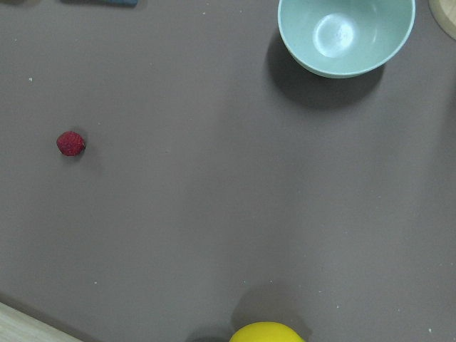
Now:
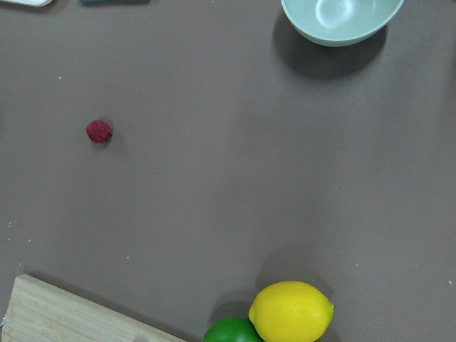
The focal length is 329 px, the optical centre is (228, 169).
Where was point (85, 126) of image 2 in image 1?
[55, 137]
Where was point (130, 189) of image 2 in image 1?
[101, 208]
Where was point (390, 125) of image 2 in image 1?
[381, 164]
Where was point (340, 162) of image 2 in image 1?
[328, 197]
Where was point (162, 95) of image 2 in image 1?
[142, 109]
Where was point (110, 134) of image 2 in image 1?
[83, 147]
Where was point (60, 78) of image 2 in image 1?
[30, 79]
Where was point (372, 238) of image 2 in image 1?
[355, 280]
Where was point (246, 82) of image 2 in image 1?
[235, 104]
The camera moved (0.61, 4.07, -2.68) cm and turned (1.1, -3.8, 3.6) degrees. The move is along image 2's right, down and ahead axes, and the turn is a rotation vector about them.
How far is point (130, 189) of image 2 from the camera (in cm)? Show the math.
Match in image 1: (101, 208)
Lens distortion: small
With the camera's turn undone = (101, 208) rotated by (-1.1, 3.8, -3.6) degrees = (128, 221)
Shift in y = 221 - 189 = 32 px
Pixels from centre = 221 - 169 = 52 px
Depth = (focal length * move down - pixels from centre * move ahead) / shift = (329 * 4.07 - 52 * (-2.68)) / 32 = (1339.03 - (-139.36)) / 32 = 1478.39 / 32 = 46.2 cm
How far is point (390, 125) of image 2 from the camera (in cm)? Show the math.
Match in image 1: (381, 164)
Lens distortion: small
With the camera's turn undone = (381, 164) rotated by (-1.1, 3.8, -3.6) degrees = (408, 160)
Shift in y = 160 - 125 = 35 px
Pixels from centre = 160 - 169 = -9 px
Depth = (focal length * move down - pixels from centre * move ahead) / shift = (329 * 4.07 - (-9) * (-2.68)) / 35 = (1339.03 - 24.12) / 35 = 1314.91 / 35 = 37.6 cm
